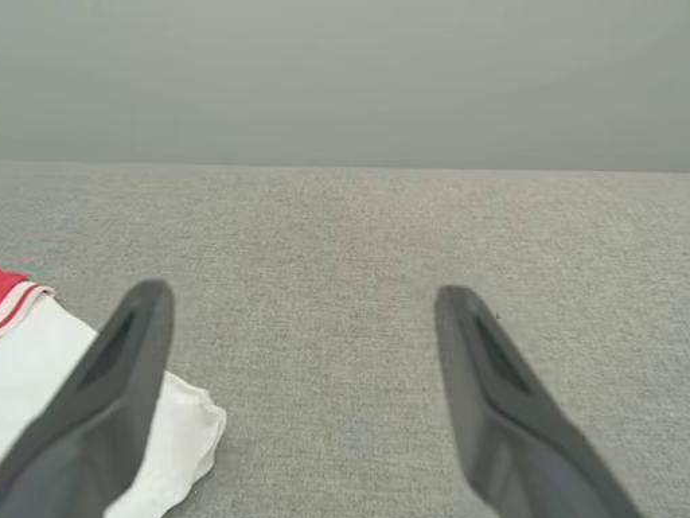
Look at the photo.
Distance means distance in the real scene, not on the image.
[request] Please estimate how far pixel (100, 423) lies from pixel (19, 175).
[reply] 0.374 m
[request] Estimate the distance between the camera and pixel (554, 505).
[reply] 0.073 m
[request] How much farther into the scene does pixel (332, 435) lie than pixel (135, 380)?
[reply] 0.155 m
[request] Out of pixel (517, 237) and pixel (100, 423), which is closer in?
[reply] pixel (100, 423)
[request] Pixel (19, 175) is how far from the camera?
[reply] 0.400 m
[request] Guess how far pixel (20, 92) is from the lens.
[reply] 0.631 m
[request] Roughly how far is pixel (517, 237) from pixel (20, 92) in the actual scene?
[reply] 0.524 m
